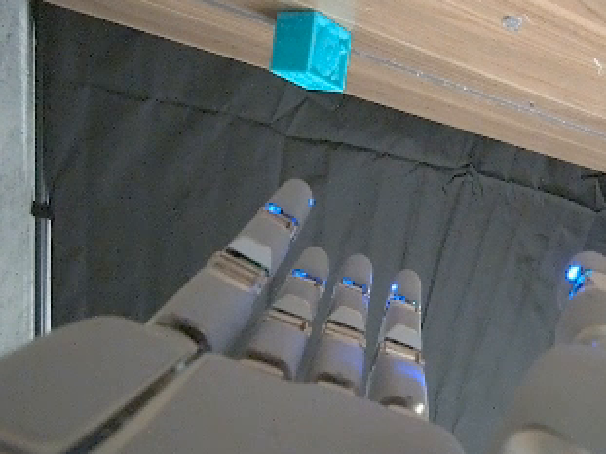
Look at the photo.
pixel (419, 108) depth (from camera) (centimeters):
71.6
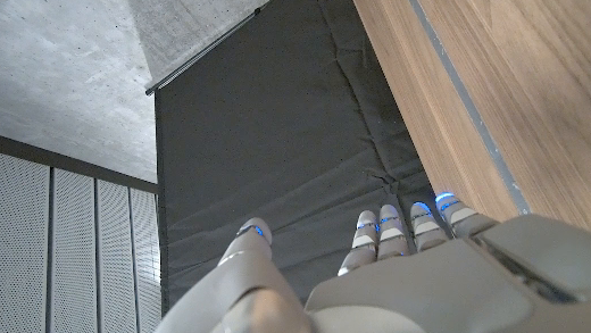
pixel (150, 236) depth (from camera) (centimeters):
175.0
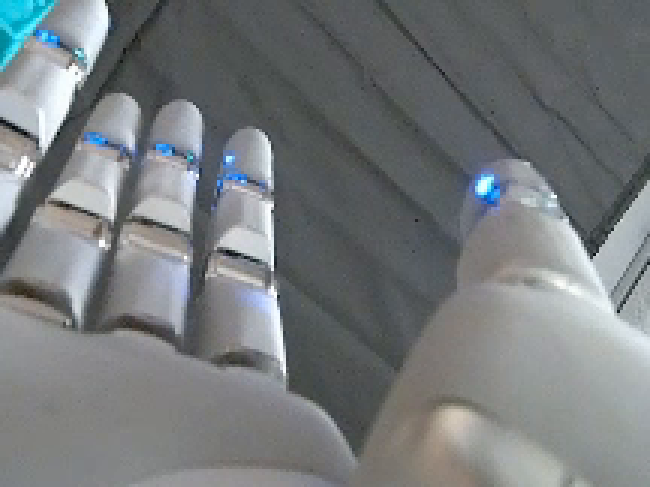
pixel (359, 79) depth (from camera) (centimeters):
95.1
